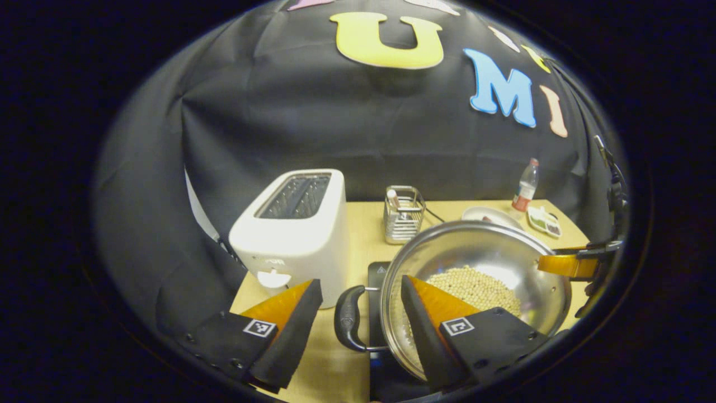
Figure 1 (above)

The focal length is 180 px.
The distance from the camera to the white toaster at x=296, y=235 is 18.0 centimeters.
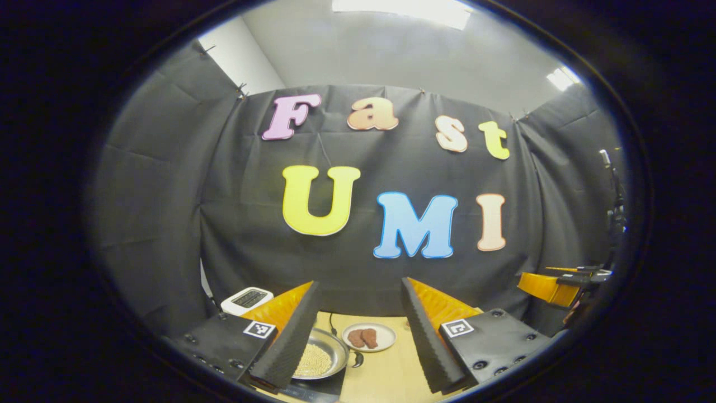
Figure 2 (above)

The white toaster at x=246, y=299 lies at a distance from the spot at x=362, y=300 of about 50.6 centimeters.
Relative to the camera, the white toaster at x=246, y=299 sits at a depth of 48.8 centimeters.
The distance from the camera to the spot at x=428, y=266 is 69.3 centimeters.
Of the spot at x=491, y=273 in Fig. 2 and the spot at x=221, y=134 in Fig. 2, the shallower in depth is the spot at x=491, y=273 in Fig. 2.
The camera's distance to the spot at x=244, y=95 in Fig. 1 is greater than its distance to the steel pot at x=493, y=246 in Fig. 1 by 11.4 centimeters.
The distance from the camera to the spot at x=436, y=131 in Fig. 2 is 80.1 centimeters.
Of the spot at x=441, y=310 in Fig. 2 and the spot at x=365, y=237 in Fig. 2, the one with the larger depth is the spot at x=365, y=237 in Fig. 2.
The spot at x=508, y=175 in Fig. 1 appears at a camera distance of 51.4 centimeters.
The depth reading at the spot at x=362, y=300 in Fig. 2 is 71.1 centimeters.
